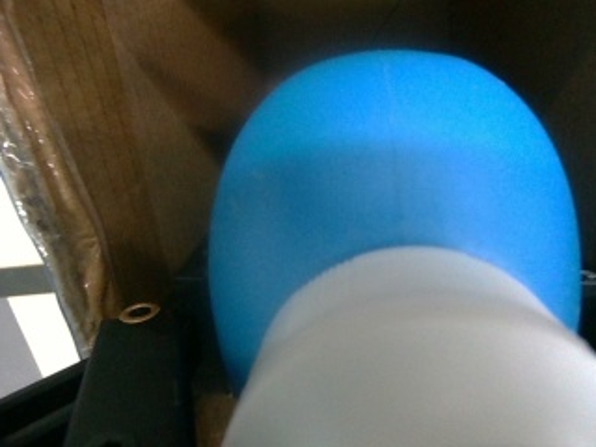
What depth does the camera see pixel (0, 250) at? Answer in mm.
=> 280 mm.
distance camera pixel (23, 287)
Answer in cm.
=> 28.6 cm.
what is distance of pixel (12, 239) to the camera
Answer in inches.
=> 10.8 in.
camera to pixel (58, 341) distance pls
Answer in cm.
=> 30.1 cm.
